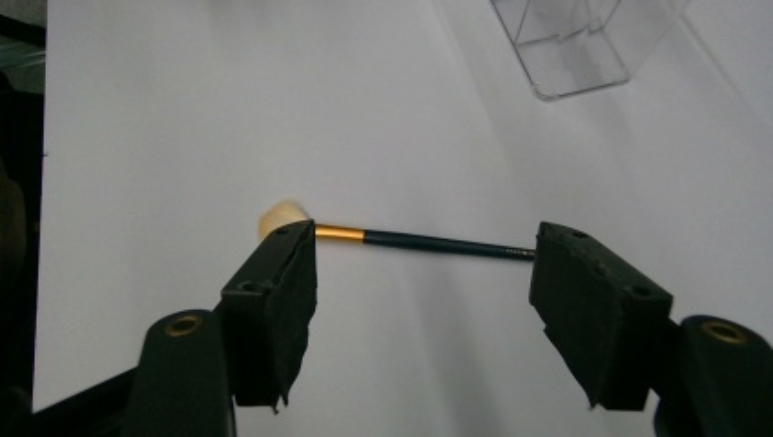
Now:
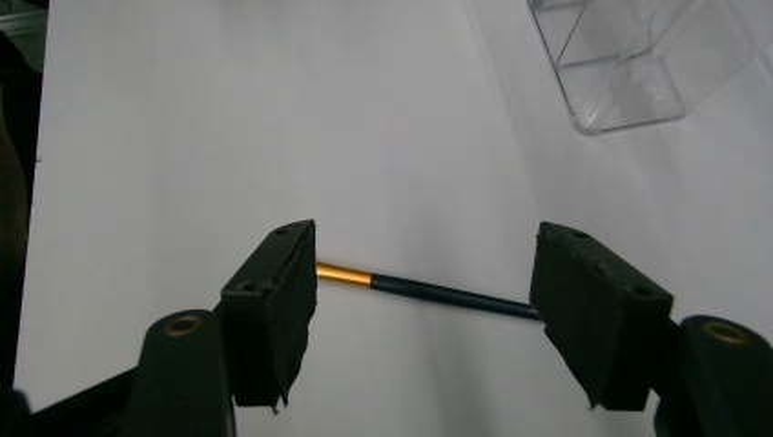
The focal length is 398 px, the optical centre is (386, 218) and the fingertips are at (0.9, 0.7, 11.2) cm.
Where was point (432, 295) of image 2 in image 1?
[422, 245]
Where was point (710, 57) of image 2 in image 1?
[642, 26]
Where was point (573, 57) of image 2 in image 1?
[528, 36]
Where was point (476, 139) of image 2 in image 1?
[450, 111]
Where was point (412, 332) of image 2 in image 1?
[403, 283]
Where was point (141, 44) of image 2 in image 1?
[137, 45]
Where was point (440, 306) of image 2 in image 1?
[429, 254]
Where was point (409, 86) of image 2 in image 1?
[386, 70]
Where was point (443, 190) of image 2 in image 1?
[424, 155]
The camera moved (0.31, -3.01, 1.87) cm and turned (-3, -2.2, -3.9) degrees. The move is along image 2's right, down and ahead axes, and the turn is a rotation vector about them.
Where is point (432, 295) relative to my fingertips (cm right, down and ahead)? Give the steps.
Match in image 1: (422, 245)
Lens distortion: small
Corrected for the turn = (422, 245) rotated by (3, 2.2, 3.9) degrees = (436, 227)
Shift in y = 227 − 295 = -68 px
Pixels from centre = 227 − 218 = 9 px
Depth = (focal length × move down − pixels from centre × move ahead) / shift = (398 × (-3.01) − 9 × 1.87) / (-68) = (-1197.98 − 16.83) / (-68) = -1214.81 / (-68) = 17.9 cm
Right of the camera = (x − centre x) × depth / focal length = (432 − 386) × 17.9 / 398 = 2.1 cm
Down from the camera = (y − centre y) × depth / focal length = (295 − 218) × 17.9 / 398 = 3.5 cm
From the fingertips = (right, down, depth) − fingertips = (2.1, 3.5, 17.9) − (0.9, 0.7, 11.2) = (1.2, 2.8, 6.7) cm
Between the fingers? no
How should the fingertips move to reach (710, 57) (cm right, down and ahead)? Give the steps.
Match in image 1: (642, 26)
Lens distortion: small
Corrected for the turn = (642, 26) rotated by (3, 2.2, 3.9) degrees = (685, 14)
Shift in y = 14 − 57 = -43 px
Pixels from centre = 14 − 218 = -204 px
Depth = (focal length × move down − pixels from centre × move ahead) / shift = (398 × (-3.01) − (-204) × 1.87) / (-43) = (-1197.98 − (-381.48)) / (-43) = -816.5 / (-43) = 19.0 cm
Right of the camera ≈ 15.6 cm
Down from the camera ≈ -7.8 cm
From the fingertips = (right, down, depth) − fingertips = (15.6, -7.8, 19.0) − (0.9, 0.7, 11.2) = (14.7, -8.5, 7.8) cm
Between the fingers? no
